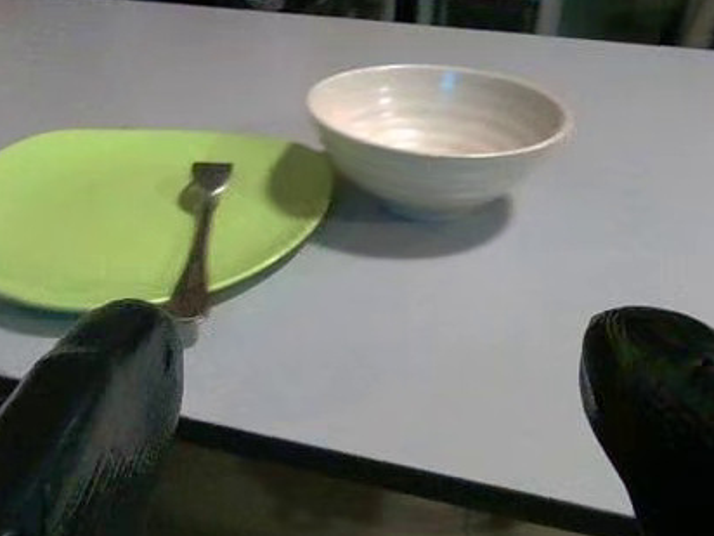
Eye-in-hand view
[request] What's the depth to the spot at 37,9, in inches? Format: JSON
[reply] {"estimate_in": 31.9}
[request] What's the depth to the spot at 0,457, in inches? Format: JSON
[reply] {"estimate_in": 2.4}
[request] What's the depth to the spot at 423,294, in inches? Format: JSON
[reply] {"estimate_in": 12.9}
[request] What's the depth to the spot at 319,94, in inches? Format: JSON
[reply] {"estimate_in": 16.4}
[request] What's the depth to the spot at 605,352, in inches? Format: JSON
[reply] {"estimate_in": 3.7}
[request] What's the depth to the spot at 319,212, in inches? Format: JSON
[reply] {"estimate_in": 14.9}
